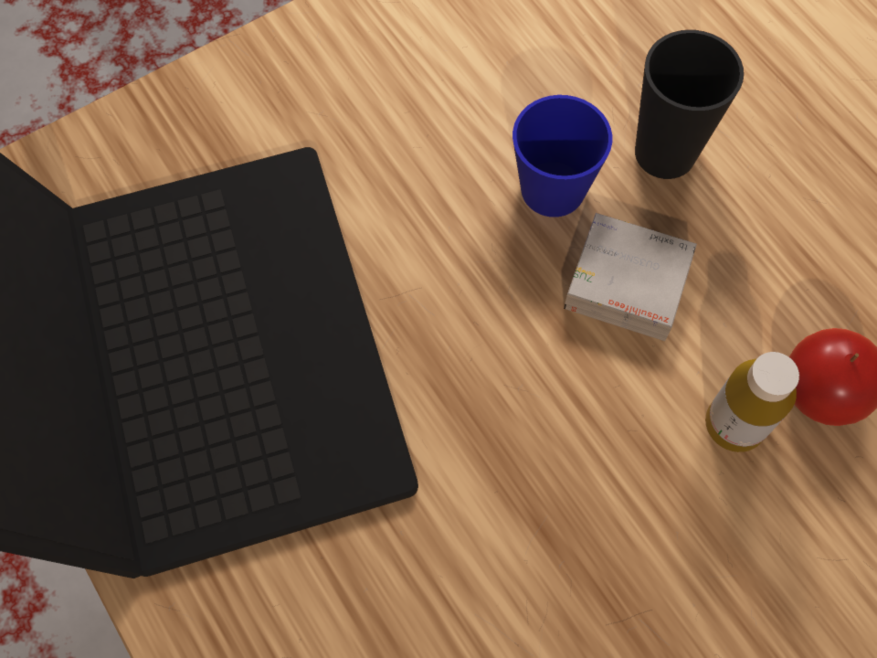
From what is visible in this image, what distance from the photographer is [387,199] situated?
0.858 m

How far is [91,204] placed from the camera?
844mm

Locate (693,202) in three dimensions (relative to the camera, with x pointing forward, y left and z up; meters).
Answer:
(0.855, -0.206, 0.102)

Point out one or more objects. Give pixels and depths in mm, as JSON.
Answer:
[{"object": "box", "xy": [630, 277], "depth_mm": 798}, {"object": "laptop", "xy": [185, 370], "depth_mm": 786}]

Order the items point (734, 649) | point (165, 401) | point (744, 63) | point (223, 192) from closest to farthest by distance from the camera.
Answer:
point (734, 649)
point (165, 401)
point (223, 192)
point (744, 63)

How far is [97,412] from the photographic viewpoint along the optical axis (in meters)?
0.752

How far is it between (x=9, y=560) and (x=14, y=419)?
0.922 meters

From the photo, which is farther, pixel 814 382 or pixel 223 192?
pixel 223 192

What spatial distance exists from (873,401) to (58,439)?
55.1 cm

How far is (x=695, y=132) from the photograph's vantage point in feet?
2.590

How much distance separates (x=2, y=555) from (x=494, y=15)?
102.7cm

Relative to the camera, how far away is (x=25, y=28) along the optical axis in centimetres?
181.9

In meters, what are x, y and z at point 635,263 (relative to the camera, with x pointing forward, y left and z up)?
(0.802, -0.149, 0.050)

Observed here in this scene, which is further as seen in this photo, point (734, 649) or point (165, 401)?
point (165, 401)

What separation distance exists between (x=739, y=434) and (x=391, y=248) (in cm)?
30.1

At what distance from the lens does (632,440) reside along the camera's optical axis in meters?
0.776

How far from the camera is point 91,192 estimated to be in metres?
0.862

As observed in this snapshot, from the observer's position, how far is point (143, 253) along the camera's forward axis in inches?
32.48
